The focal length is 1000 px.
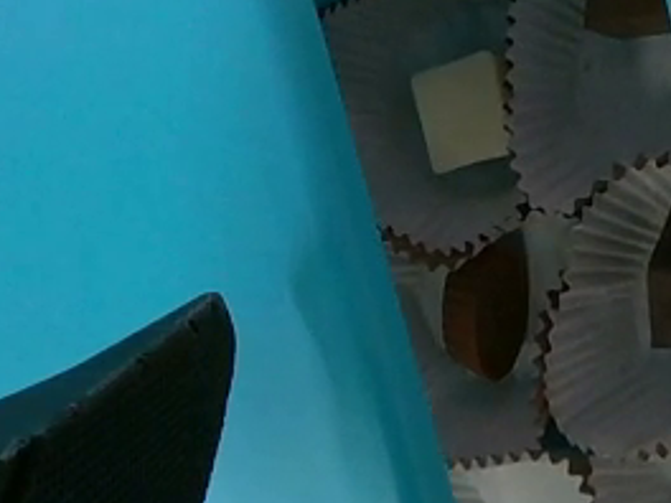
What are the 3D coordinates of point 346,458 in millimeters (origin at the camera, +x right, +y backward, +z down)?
(2, -166, 34)

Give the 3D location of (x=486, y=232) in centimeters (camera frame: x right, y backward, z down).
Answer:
(3.8, -24.8, -0.5)

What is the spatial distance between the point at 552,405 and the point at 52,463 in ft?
0.54

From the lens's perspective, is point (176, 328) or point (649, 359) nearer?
point (176, 328)

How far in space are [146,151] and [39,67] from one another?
26 millimetres

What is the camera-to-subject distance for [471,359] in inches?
10.40

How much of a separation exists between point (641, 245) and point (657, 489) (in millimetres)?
70

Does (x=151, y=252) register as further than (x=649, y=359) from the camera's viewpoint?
No

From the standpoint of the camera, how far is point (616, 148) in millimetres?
227

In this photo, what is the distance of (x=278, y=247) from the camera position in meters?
0.17

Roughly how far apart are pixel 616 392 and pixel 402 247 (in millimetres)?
67

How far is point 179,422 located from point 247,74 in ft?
0.20

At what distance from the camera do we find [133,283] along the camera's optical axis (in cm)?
18.0

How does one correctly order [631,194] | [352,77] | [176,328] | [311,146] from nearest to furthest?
[176,328] → [311,146] → [631,194] → [352,77]

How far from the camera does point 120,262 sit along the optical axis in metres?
0.18

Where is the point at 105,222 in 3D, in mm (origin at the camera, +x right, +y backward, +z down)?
(-39, -181, -5)

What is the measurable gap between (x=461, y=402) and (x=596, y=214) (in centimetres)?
7.5

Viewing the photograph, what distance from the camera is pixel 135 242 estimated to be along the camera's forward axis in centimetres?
17.9

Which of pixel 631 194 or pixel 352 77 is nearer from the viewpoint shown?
pixel 631 194

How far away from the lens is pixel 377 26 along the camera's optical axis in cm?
26.1

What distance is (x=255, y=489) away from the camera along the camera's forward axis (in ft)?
0.57

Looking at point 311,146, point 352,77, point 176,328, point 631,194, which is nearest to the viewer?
point 176,328

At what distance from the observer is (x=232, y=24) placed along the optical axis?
165mm
